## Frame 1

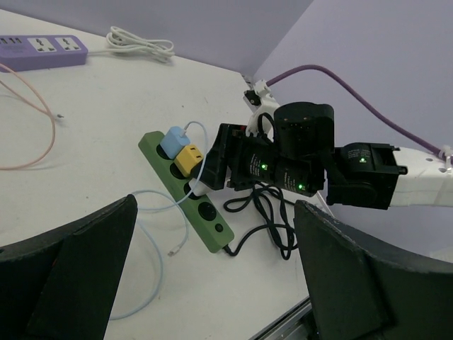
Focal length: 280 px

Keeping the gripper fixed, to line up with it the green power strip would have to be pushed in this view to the right.
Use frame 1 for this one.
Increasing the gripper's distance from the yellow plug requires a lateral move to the right.
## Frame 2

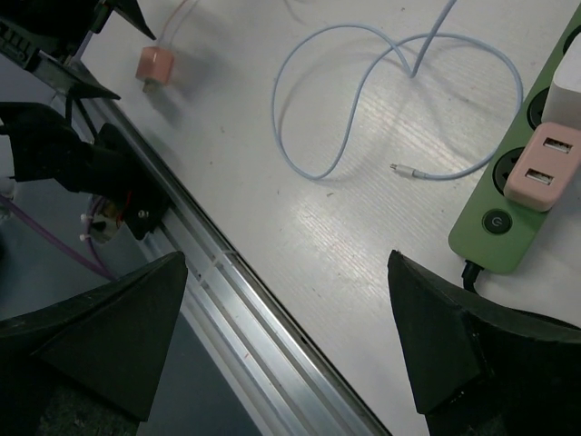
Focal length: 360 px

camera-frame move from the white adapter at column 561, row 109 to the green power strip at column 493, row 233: 1 cm left, 7 cm down and 4 cm forward
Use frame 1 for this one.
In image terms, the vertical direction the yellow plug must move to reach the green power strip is down.
